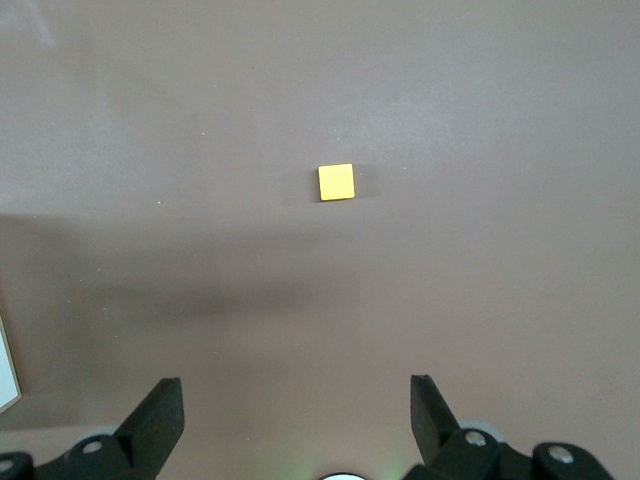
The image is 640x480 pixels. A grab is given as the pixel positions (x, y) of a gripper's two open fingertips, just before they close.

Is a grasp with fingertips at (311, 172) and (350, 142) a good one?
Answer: No

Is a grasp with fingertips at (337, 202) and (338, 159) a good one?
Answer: Yes

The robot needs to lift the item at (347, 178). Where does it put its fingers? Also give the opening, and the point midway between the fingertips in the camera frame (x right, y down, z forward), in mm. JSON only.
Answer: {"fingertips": [[314, 182], [358, 180]], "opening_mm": 69, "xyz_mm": [22, -94, 608]}

